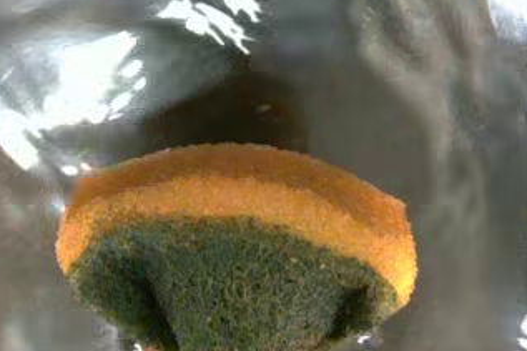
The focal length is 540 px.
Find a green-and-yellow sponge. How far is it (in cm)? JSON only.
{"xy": [236, 250], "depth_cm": 7.7}
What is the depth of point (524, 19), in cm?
13.1
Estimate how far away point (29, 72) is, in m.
0.130
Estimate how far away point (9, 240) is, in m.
0.142
